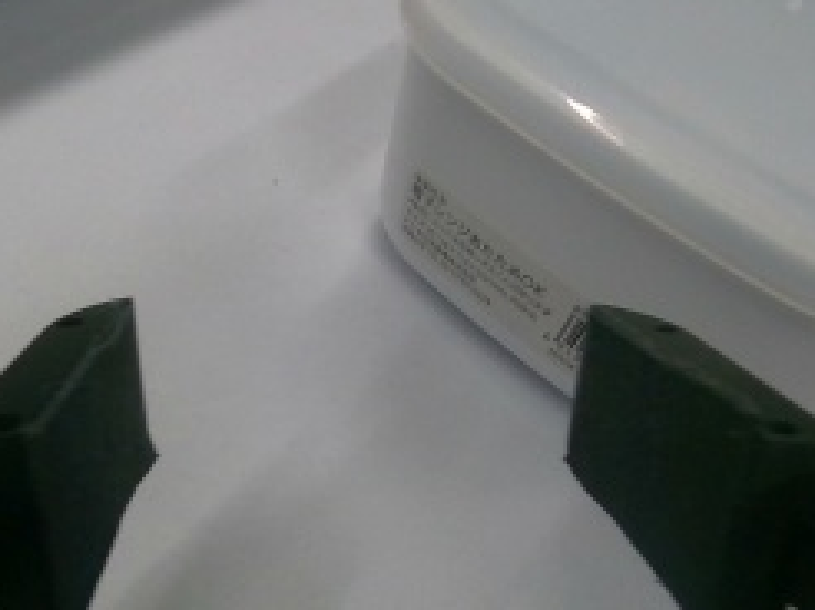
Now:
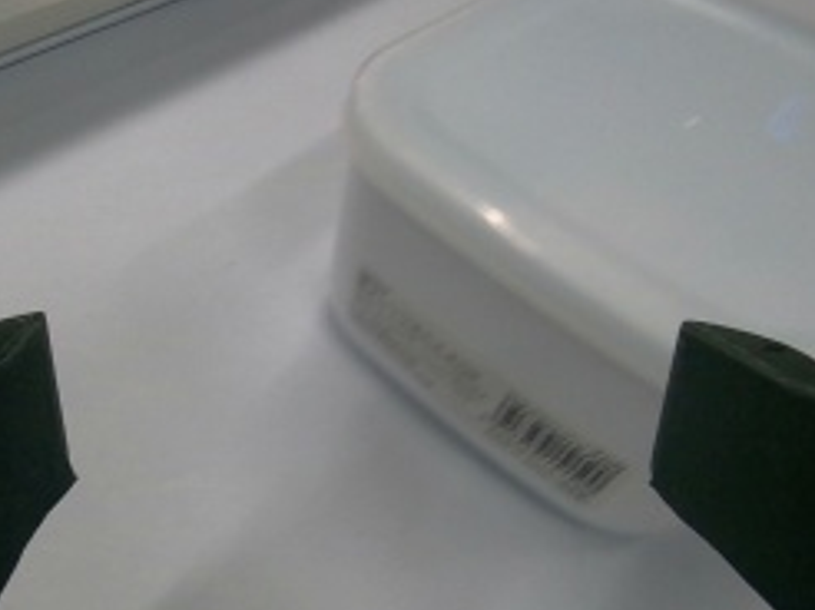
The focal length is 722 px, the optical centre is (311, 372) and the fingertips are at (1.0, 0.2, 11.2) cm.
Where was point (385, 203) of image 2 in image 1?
[455, 99]
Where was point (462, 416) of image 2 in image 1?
[521, 335]
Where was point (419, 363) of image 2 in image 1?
[477, 279]
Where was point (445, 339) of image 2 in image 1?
[508, 251]
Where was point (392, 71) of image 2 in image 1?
out of view
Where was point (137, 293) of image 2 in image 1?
[176, 212]
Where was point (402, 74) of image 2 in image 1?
out of view
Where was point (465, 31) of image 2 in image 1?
out of view
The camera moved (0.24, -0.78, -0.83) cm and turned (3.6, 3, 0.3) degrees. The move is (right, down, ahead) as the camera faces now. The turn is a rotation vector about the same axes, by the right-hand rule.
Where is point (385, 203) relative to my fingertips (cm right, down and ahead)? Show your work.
Match in image 1: (455, 99)
Lens distortion: small
Without the rotation = (455, 99) rotated by (-3.6, -3, -0.3) degrees = (412, 151)
Disparity in y = 151 - 203 = -52 px
Pixels from centre = 151 - 372 = -221 px
Depth = (focal length · move down - pixels from centre · move ahead) / disparity = (722 · (-0.78) - (-221) · (-0.83)) / (-52) = (-563.16 - 183.43) / (-52) = -746.59 / (-52) = 14.4 cm
Right of the camera = (x - centre x) · depth / focal length = (385 - 311) · 14.4 / 722 = 1.5 cm
Down from the camera = (y - centre y) · depth / focal length = (203 - 372) · 14.4 / 722 = -3.4 cm
From the fingertips = (right, down, depth) - fingertips = (1.5, -3.4, 14.4) - (1.0, 0.2, 11.2) = (0.5, -3.6, 3.2) cm
Between the fingers? no
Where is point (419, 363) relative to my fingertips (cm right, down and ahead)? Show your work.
Match in image 1: (477, 279)
Lens distortion: small
Without the rotation = (477, 279) rotated by (-3.6, -3, -0.3) degrees = (436, 325)
Disparity in y = 325 - 363 = -38 px
Pixels from centre = 325 - 372 = -47 px
Depth = (focal length · move down - pixels from centre · move ahead) / disparity = (722 · (-0.78) - (-47) · (-0.83)) / (-38) = (-563.16 - 39.01) / (-38) = -602.17 / (-38) = 15.8 cm
Right of the camera = (x - centre x) · depth / focal length = (419 - 311) · 15.8 / 722 = 2.4 cm
Down from the camera = (y - centre y) · depth / focal length = (363 - 372) · 15.8 / 722 = -0.2 cm
From the fingertips = (right, down, depth) - fingertips = (2.4, -0.2, 15.8) - (1.0, 0.2, 11.2) = (1.4, -0.4, 4.6) cm
Between the fingers? no
